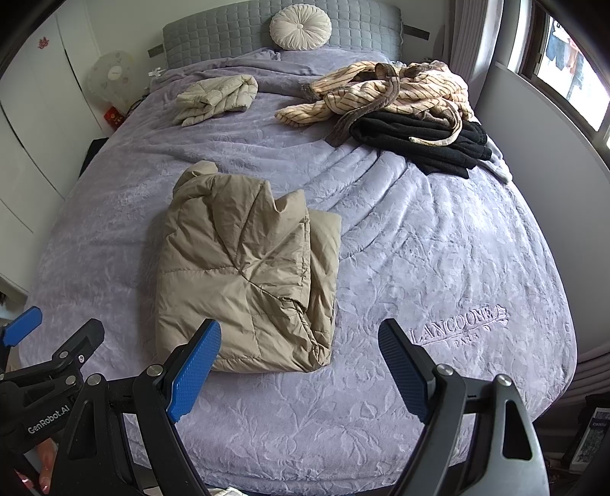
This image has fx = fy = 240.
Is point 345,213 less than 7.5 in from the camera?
nope

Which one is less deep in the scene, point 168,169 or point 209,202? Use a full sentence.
Of point 168,169 and point 209,202, nearest the camera position is point 209,202.

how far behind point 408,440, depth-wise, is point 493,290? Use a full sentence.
The depth gap between point 408,440 and the farther point 493,290 is 4.8 in.

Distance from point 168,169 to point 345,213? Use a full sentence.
The real-world distance between point 345,213 and point 168,169 is approximately 21.4 in.

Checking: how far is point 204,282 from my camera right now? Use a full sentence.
The distance from the camera to point 204,282 comes out to 11.5 in.

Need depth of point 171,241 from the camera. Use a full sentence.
From the viewpoint of this photo, point 171,241 is 12.9 in away.

